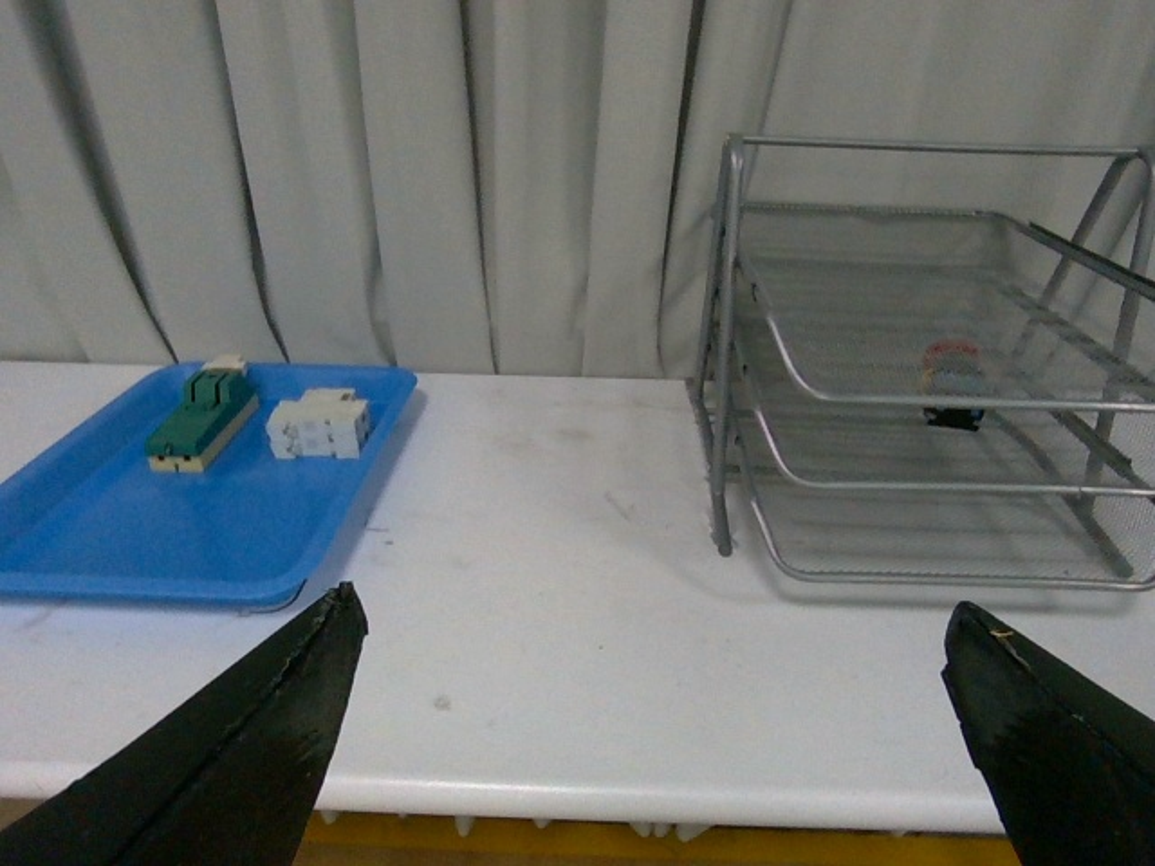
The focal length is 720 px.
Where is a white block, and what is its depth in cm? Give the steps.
Location: (320, 428)
Endpoints: (267, 423), (369, 423)
Size in the image = 369 - 267 = 102 px
Real size: about 8.4 cm
Distance from the camera = focal length * real size / size in the image = 720 * 8.4 / 102 = 59.3 cm
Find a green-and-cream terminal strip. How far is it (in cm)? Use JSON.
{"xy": [201, 415], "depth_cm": 62.6}
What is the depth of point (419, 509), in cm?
55.8
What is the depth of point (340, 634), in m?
0.092
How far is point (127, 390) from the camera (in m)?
0.664
